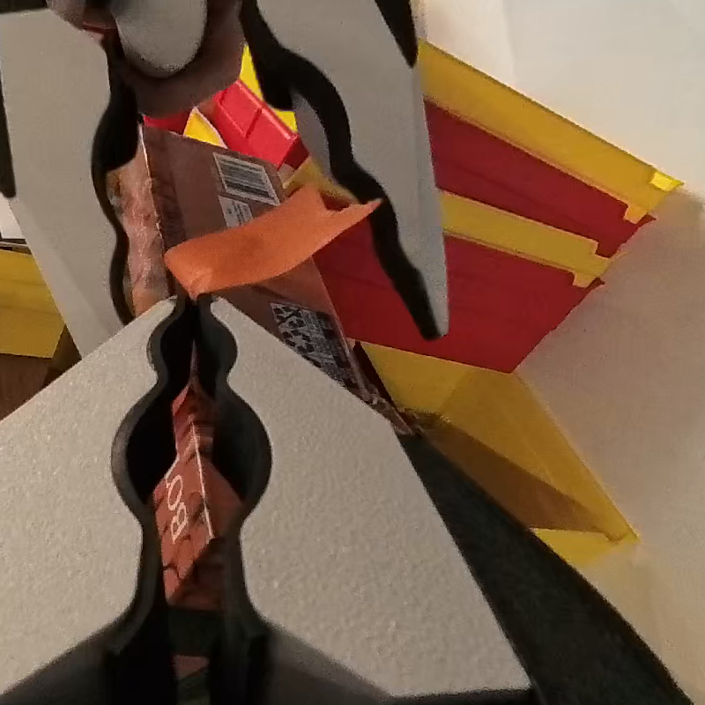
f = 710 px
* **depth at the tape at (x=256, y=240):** 15 cm
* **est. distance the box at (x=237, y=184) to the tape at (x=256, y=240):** 11 cm
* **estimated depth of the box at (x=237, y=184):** 26 cm
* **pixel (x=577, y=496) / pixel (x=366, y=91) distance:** 49 cm
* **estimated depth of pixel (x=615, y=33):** 66 cm
